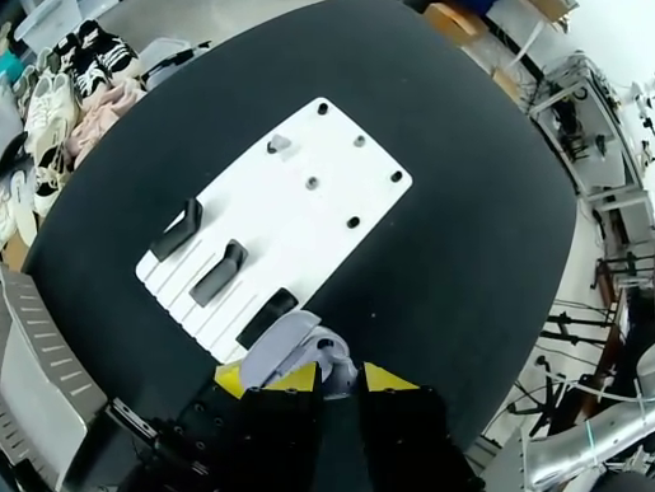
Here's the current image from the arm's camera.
How far from the surface at column 366, row 281 is the surface at column 495, row 431? Answer in inches. Return JSON.
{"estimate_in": 69.6}
Is it the case that the surface at column 495, row 431 is closer to the camera than the surface at column 337, row 52? Return JSON.
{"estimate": false}
From this vantage point, how far off is the surface at column 536, row 253? Answer in inches. Return JSON.
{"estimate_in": 14.2}
Which of the two, the surface at column 294, row 74 or the surface at column 185, row 226, is further from the camera? Return JSON.
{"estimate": "surface at column 294, row 74"}
Depth estimate for the surface at column 328, row 415, please. Answer in inches. Return JSON.
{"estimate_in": 10.2}
Work out how far the surface at column 366, row 281 is from the camera's viewpoint. Answer in inches. Return JSON.
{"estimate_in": 11.4}
